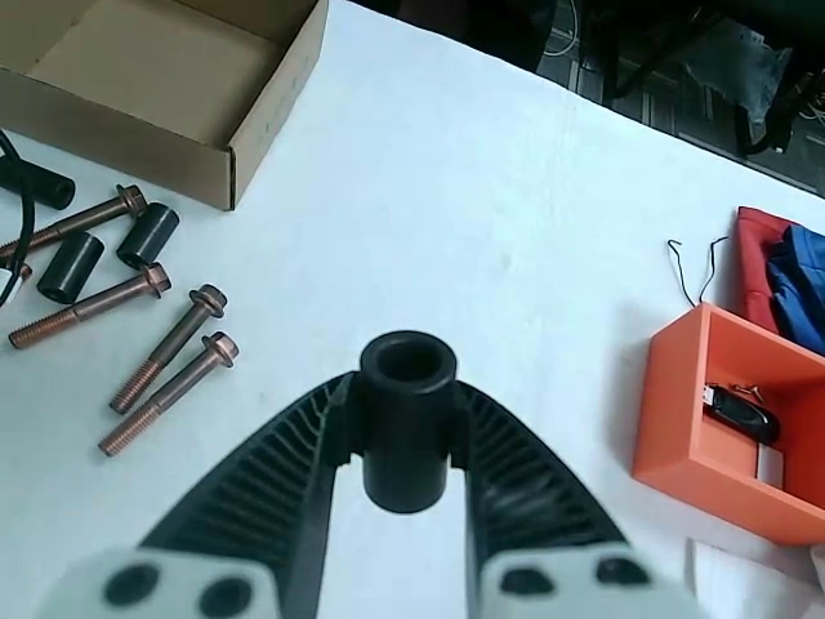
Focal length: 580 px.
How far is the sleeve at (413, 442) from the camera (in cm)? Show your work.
Actual size: about 4.6 cm
Edges: (413, 332), (413, 512)
Apparent size = 512 - 332 = 180 px
Distance from the camera = focal length * actual size / apparent size = 580 * 4.6 / 180 = 14.8 cm
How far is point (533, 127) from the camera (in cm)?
45.0
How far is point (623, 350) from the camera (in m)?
0.373
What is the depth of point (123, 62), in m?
0.373
